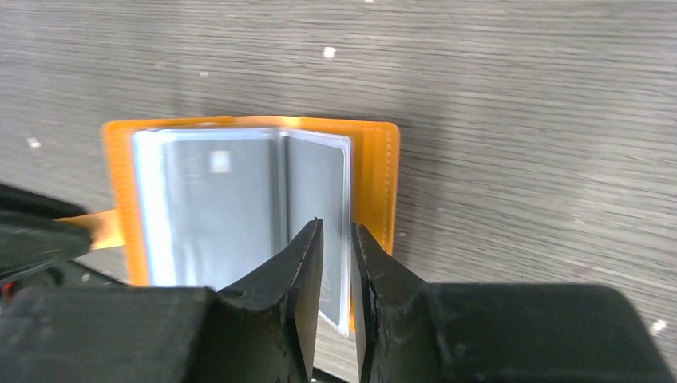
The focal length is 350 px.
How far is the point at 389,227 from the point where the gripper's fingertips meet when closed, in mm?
24

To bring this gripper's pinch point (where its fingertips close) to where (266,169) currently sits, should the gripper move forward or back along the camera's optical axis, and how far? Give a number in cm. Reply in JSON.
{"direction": "forward", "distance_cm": 2.6}

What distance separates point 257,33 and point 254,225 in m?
0.100

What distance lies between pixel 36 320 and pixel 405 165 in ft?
0.489

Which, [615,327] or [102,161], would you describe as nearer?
[615,327]

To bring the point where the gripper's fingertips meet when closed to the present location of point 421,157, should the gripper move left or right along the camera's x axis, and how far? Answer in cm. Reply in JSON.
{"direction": "right", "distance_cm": 4.1}

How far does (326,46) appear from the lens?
167 mm

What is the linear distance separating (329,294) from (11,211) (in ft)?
0.457

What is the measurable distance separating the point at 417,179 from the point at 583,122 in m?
0.070

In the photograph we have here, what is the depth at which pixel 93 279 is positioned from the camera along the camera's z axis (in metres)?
0.298

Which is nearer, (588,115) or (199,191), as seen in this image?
(588,115)

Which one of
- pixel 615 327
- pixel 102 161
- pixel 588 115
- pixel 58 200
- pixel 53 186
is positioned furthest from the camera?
pixel 53 186

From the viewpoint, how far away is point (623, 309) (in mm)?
33

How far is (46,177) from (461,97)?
0.332 metres

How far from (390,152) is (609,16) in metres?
0.092

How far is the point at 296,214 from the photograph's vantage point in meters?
0.180

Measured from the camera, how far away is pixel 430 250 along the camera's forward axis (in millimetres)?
172

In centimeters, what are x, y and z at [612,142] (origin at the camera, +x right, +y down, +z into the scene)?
(10.6, -2.0, 13.2)

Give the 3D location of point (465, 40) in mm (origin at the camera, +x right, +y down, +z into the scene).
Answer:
(52, -64, 143)

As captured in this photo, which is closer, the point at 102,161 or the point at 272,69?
the point at 272,69

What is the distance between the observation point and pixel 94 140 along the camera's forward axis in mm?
252

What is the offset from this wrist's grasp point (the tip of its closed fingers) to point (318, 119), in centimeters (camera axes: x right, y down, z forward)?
(-0.8, -5.3, 2.0)

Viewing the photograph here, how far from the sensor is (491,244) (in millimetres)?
160

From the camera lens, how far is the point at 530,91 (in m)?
0.139

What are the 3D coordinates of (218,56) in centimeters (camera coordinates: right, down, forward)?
(-6.8, -7.7, 19.2)

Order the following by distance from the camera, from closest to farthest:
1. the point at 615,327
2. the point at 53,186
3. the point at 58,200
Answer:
the point at 615,327 < the point at 58,200 < the point at 53,186

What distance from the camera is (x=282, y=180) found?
7.14 inches
